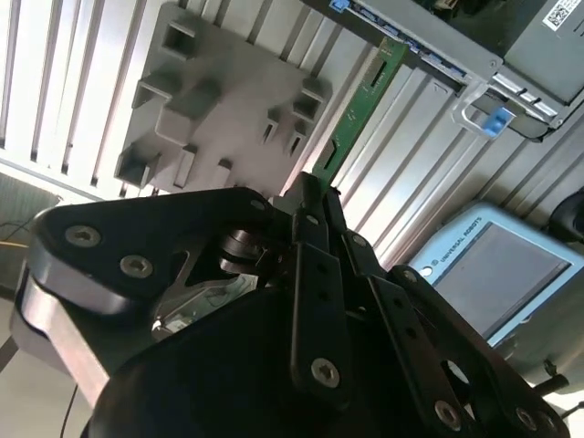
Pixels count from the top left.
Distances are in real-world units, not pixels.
Straight-line distance, the spot at (528, 190) to the spot at (442, 189): 119 mm.
The camera sees the spot at (180, 231) at a depth of 90 mm.
In camera coordinates, the spot at (442, 189) has a depth of 490 mm.
Between the spot at (495, 256) and the spot at (551, 347), the one more in the foreground is the spot at (495, 256).
Out of the spot at (447, 51) and the spot at (528, 190), the one further from the camera is the spot at (528, 190).
